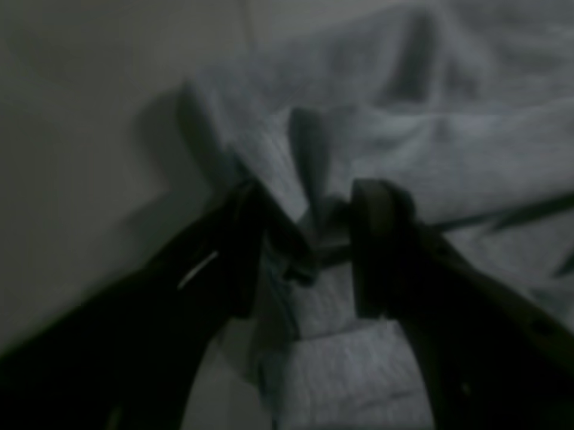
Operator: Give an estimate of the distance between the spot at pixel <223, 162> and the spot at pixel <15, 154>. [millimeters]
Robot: around 69 mm
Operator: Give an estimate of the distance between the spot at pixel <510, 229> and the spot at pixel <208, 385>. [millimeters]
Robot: around 148 mm
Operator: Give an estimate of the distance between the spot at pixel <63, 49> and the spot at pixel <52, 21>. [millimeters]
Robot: around 10 mm
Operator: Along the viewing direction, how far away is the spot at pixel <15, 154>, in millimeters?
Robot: around 119 mm
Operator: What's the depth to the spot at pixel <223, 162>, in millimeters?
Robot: around 123 mm
